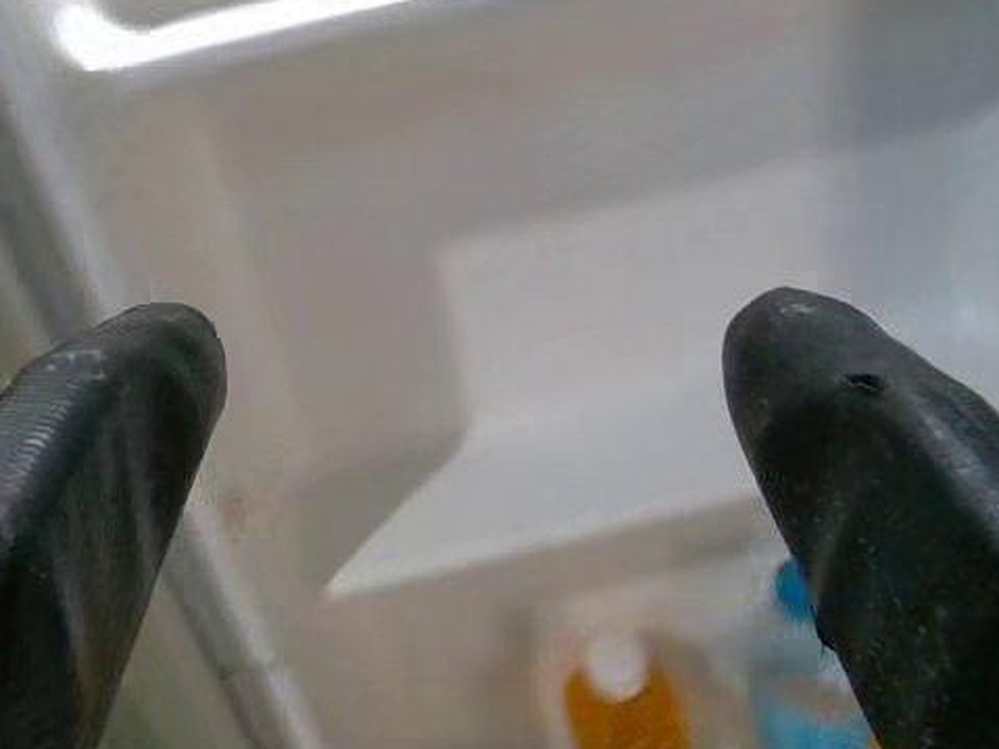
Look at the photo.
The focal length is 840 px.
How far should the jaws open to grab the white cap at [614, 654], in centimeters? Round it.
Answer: 3 cm
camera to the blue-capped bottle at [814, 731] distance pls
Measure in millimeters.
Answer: 444 mm
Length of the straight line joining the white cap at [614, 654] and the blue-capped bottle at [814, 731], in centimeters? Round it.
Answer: 11 cm
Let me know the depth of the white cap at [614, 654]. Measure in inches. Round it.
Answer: 18 in
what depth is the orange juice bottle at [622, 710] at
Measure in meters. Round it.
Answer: 0.44 m
